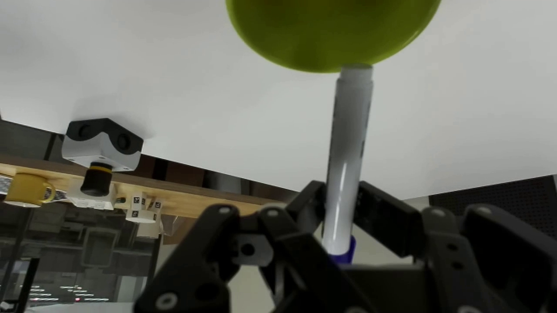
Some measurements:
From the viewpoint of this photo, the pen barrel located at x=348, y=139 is 5.5 inches away.
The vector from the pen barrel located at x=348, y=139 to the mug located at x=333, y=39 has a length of 2.9 inches.
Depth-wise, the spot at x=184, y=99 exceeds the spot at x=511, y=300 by 11.8 inches.
